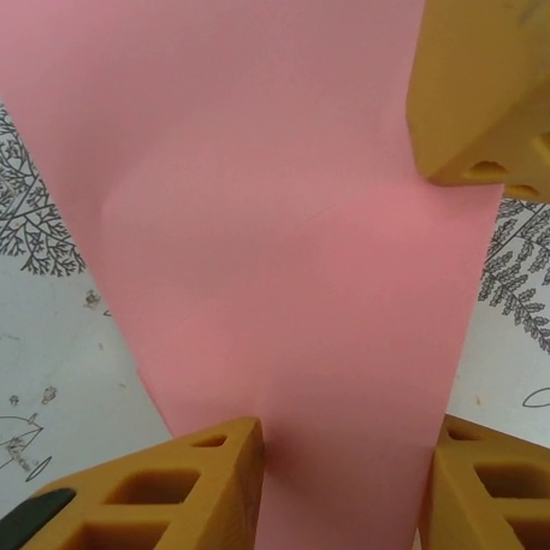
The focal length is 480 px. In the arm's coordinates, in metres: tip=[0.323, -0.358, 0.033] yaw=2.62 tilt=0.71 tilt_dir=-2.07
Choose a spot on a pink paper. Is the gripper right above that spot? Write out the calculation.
Pink paper: pixel (210, 117)
Spot straight below the gripper: (336, 437)
Offset right in the picture ≈ -0.026 m
Offset up in the picture ≈ 0.068 m
Picture right, in the arm's axes = (cos(yaw), sin(yaw)) = (cos(2.62), sin(2.62)) = (-0.867, 0.498)
Picture up, in the arm's axes = (-sin(yaw), cos(yaw)) = (-0.498, -0.867)
Move = offset right * picture right + offset up * picture up = -0.026 * (-0.867, 0.498) + 0.068 * (-0.498, -0.867) = (-0.011, -0.072) m
Goal = tip + move = (0.323, -0.358) + (-0.011, -0.072) = (0.312, -0.430) m
Distance to move = sqrt((-0.011)^2 + (-0.072)^2) = 0.073 m
Lined up (within 0.02 m)? 0.073 >= 0.02, so no
